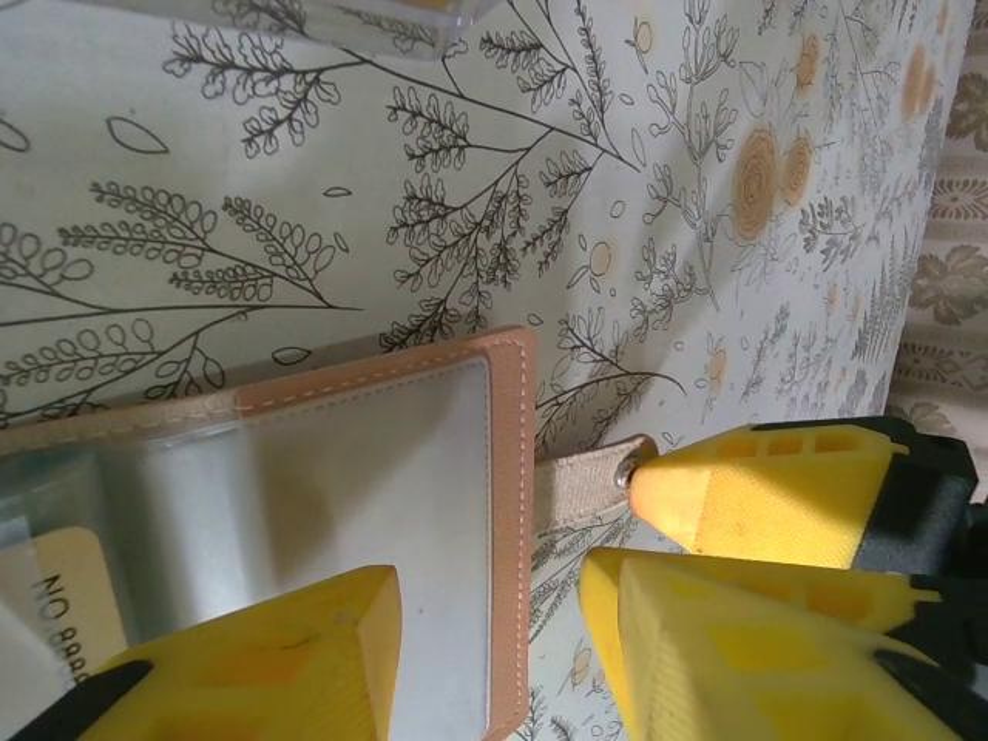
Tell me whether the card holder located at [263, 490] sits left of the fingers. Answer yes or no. Yes
